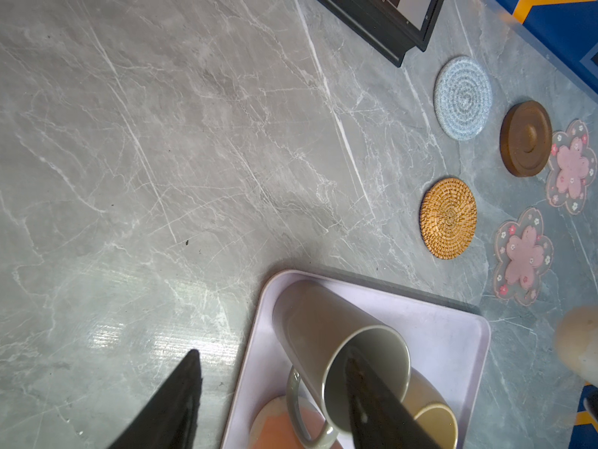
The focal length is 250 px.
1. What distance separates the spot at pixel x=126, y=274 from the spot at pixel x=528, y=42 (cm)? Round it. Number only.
64
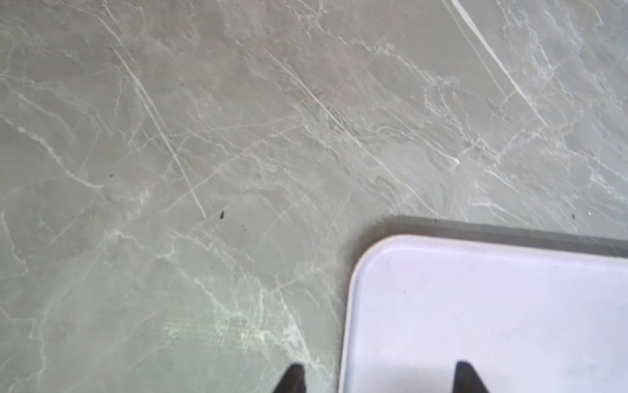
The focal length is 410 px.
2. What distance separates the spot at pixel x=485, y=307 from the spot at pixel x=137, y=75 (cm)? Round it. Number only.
27
